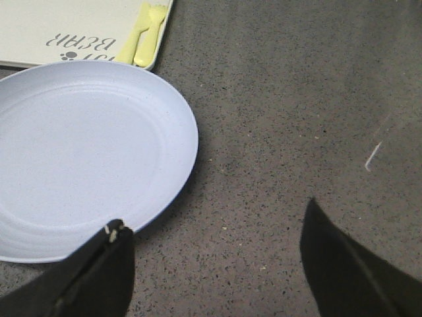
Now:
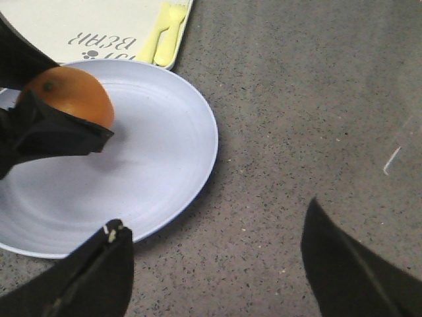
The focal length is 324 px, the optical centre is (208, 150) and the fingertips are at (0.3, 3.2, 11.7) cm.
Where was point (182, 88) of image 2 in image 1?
[162, 89]
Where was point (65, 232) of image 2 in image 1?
[43, 236]
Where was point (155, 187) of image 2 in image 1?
[135, 188]
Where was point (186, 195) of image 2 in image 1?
[166, 195]
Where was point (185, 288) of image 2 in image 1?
[166, 288]
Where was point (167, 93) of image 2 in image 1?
[147, 94]
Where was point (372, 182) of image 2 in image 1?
[350, 178]
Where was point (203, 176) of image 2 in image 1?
[183, 176]
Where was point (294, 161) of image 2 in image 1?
[274, 159]
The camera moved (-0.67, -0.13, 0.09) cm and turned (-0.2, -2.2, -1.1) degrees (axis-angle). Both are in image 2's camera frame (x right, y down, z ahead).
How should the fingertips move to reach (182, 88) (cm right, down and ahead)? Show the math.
In image 1: (162, 89)
Lens distortion: small
Without the rotation = (162, 89) rotated by (0.2, 2.2, 1.1) degrees = (176, 87)
Disparity in x = 176 - 182 = -6 px, too small to triangulate
Estimated depth: about 34.5 cm
Right of the camera = (x - centre x) * depth / focal length = (182 - 208) * 34.5 / 324 = -2.8 cm
Down from the camera = (y - centre y) * depth / focal length = (88 - 150) * 34.5 / 324 = -6.6 cm
Offset = (right, down, depth) - fingertips = (-2.8, -6.6, 34.5) - (0.3, 3.2, 11.7) = (-3.1, -9.8, 22.8) cm
Between the fingers? no
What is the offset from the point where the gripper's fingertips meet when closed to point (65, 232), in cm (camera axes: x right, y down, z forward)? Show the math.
In image 1: (43, 236)
Lens distortion: small
Without the rotation = (43, 236) rotated by (0.2, 2.2, 1.1) degrees = (57, 230)
Disparity in x = 57 - 65 = -8 px, too small to triangulate
Estimated depth: about 26.5 cm
Right of the camera = (x - centre x) * depth / focal length = (65 - 208) * 26.5 / 324 = -11.7 cm
Down from the camera = (y - centre y) * depth / focal length = (232 - 150) * 26.5 / 324 = 6.7 cm
Offset = (right, down, depth) - fingertips = (-11.7, 6.7, 26.5) - (0.3, 3.2, 11.7) = (-12.0, 3.5, 14.8) cm
Between the fingers? no
